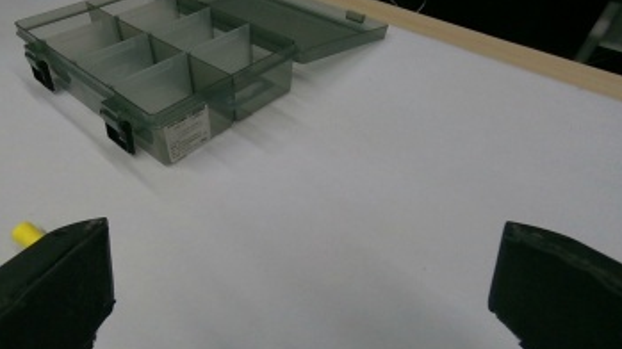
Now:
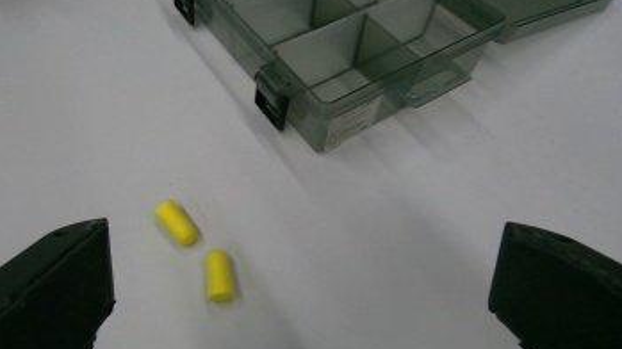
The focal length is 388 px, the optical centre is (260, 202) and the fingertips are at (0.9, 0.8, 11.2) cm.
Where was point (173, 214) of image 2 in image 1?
[31, 234]
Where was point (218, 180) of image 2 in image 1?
[77, 202]
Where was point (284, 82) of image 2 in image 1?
[122, 109]
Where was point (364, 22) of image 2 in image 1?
[189, 59]
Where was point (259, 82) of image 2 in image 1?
[104, 116]
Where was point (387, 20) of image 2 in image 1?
[211, 58]
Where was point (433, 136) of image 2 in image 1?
[265, 137]
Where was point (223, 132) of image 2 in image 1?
[82, 165]
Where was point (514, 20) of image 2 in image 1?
[308, 47]
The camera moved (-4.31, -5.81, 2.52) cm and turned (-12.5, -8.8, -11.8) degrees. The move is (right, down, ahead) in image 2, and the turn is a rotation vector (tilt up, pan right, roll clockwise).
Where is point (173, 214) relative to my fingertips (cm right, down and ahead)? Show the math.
Match in image 1: (31, 234)
Lens distortion: small
With the camera's turn undone = (31, 234) rotated by (12.5, 8.8, 11.8) degrees = (109, 111)
Parallax in y = 111 − 214 = -103 px
Pixels from centre = 111 − 202 = -91 px
Depth = (focal length × move down − pixels from centre × move ahead) / parallax = (388 × (-5.81) − (-91) × 2.52) / (-103) = (-2254.28 − (-229.32)) / (-103) = -2024.96 / (-103) = 19.7 cm
Right of the camera = (x − centre x) × depth / focal length = (173 − 260) × 19.7 / 388 = -4.4 cm
Down from the camera = (y − centre y) × depth / focal length = (214 − 202) × 19.7 / 388 = 0.6 cm
Offset = (right, down, depth) − fingertips = (-4.4, 0.6, 19.7) − (0.9, 0.8, 11.2) = (-5.3, -0.2, 8.5) cm
Would closing now pinch that exact spot? no
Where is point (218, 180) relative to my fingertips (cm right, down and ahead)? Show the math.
Match in image 1: (77, 202)
Lens distortion: small
With the camera's turn undone = (77, 202) rotated by (12.5, 8.8, 11.8) degrees = (153, 88)
Parallax in y = 88 − 180 = -92 px
Pixels from centre = 88 − 202 = -114 px
Depth = (focal length × move down − pixels from centre × move ahead) / parallax = (388 × (-5.81) − (-114) × 2.52) / (-92) = (-2254.28 − (-287.28)) / (-92) = -1967 / (-92) = 21.4 cm
Right of the camera = (x − centre x) × depth / focal length = (218 − 260) × 21.4 / 388 = -2.3 cm
Down from the camera = (y − centre y) × depth / focal length = (180 − 202) × 21.4 / 388 = -1.2 cm
Offset = (right, down, depth) − fingertips = (-2.3, -1.2, 21.4) − (0.9, 0.8, 11.2) = (-3.2, -2.0, 10.2) cm
Would closing now pinch that exact spot? no
